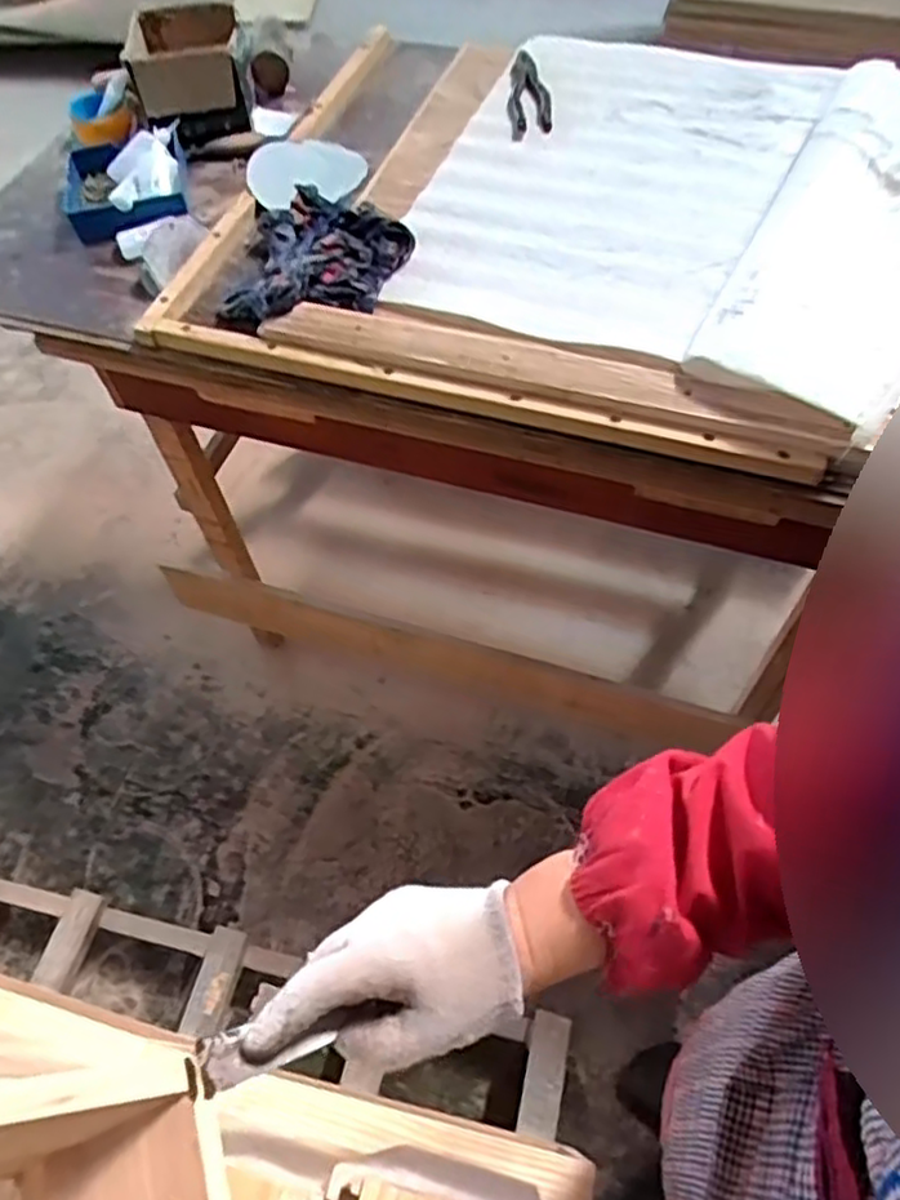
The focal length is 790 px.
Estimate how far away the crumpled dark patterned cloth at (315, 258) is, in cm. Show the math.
Opposite edges: (314, 186), (248, 333)
Physical size across the line of sight: about 18.1 cm
Apparent size = sqrt((314 - 248)^2 + (333 - 186)^2) = 161 px
Distance = focal length * physical size / apparent size = 790 * 18.1 / 161 = 88.8 cm
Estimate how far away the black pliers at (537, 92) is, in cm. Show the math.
Opposite edges: (524, 49), (542, 133)
Physical size across the line of sight: about 11.9 cm
Apparent size = sqrt((542 - 524)^2 + (133 - 49)^2) = 86 px
Distance = focal length * physical size / apparent size = 790 * 11.9 / 86 = 109.3 cm
